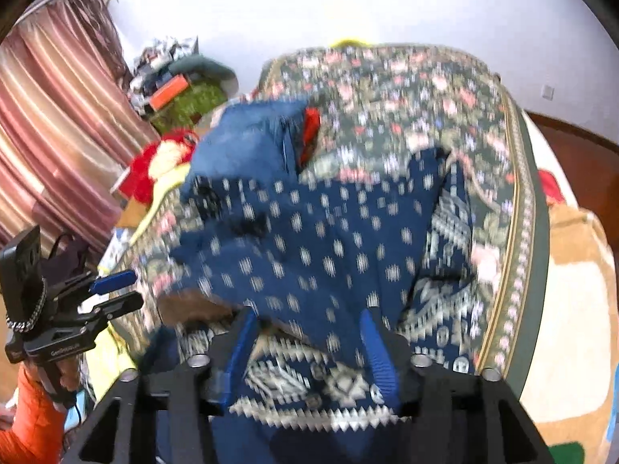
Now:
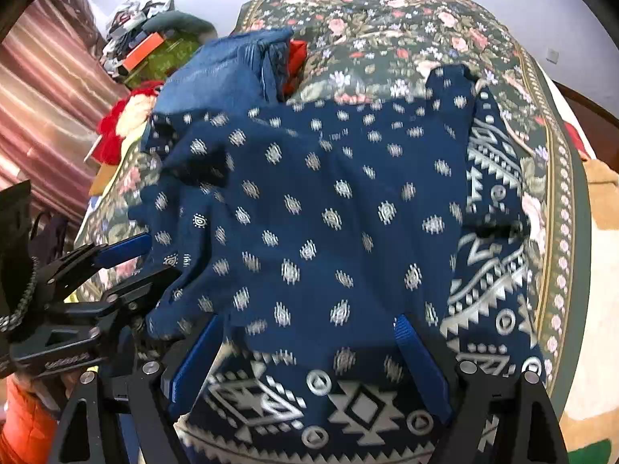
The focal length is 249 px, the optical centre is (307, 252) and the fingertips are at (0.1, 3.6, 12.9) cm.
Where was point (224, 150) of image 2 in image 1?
[265, 216]
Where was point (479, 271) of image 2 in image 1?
[428, 304]
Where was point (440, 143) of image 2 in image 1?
[408, 216]
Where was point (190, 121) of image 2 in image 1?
[228, 187]
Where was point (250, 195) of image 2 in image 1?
[279, 247]
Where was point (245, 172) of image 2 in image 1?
[276, 232]
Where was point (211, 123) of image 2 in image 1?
[257, 197]
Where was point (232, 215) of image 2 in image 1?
[266, 260]
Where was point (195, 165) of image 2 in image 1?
[245, 226]
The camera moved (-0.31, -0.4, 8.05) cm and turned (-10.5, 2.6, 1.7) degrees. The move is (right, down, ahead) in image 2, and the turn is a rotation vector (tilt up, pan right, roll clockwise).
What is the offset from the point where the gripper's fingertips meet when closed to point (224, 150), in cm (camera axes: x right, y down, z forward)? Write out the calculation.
Match in image 1: (265, 216)
Lens distortion: too large to triangulate
Estimated depth ≈ 13.5 cm
Right of the camera ≈ -5.0 cm
Down from the camera ≈ -6.2 cm
From the fingertips = (right, down, depth) - fingertips = (-5.0, -6.2, 13.5) - (0.1, 3.6, 12.9) = (-5.1, -9.8, 0.6) cm
Would closing now pinch that exact spot? no
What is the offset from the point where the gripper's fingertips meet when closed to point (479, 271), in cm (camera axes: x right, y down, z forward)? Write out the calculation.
Match in image 1: (428, 304)
Lens distortion: too large to triangulate
Estimated depth ≈ 11.1 cm
Right of the camera ≈ 9.4 cm
Down from the camera ≈ 1.0 cm
From the fingertips = (right, down, depth) - fingertips = (9.4, 1.0, 11.1) - (0.1, 3.6, 12.9) = (9.3, -2.6, -1.8) cm
Would closing now pinch that exact spot? no
